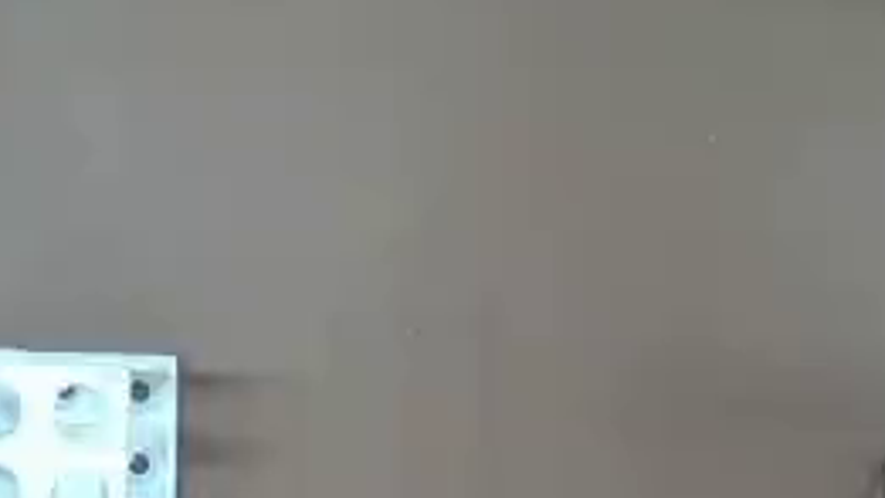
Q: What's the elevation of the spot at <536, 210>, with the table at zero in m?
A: about 0.000 metres
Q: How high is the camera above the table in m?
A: about 0.596 metres
